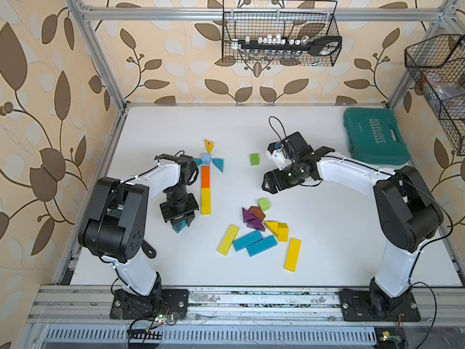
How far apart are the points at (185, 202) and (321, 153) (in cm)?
39.1
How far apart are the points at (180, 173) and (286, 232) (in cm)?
39.8
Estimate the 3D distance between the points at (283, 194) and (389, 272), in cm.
32.7
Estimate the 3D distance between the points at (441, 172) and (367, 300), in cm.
52.0
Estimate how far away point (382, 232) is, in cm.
54.2
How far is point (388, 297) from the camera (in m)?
0.64
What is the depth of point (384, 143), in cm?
103.7
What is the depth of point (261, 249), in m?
0.85
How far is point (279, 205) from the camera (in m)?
0.92
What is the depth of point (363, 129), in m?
1.08
